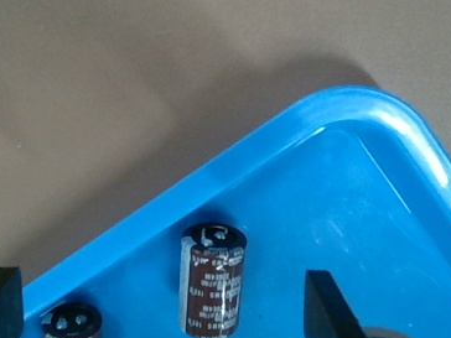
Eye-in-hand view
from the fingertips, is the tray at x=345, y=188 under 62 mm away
No
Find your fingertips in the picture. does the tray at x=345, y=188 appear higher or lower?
Higher
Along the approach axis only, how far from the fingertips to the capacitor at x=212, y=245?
50 mm
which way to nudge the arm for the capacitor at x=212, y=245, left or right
Right
